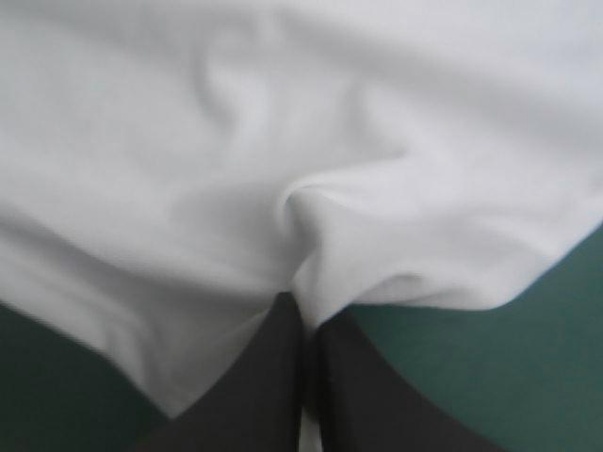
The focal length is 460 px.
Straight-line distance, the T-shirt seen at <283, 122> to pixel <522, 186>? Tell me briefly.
approx 8.7 centimeters
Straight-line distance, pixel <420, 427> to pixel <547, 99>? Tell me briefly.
approx 13.0 centimeters
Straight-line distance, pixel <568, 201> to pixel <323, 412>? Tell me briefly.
approx 12.2 centimeters
